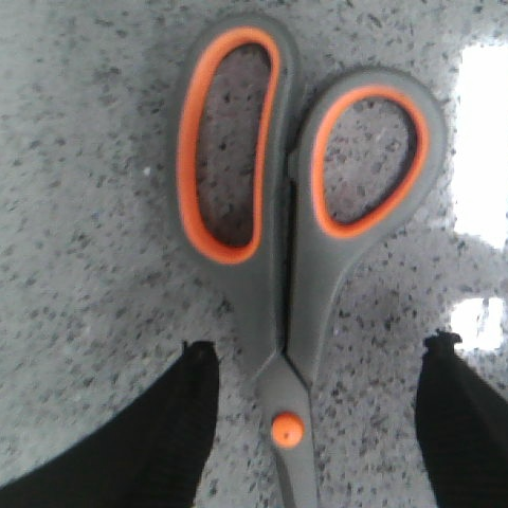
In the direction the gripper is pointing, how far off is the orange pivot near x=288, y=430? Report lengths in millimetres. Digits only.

34

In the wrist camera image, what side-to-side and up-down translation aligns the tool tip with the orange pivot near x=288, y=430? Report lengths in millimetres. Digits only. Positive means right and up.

(-9, -43)

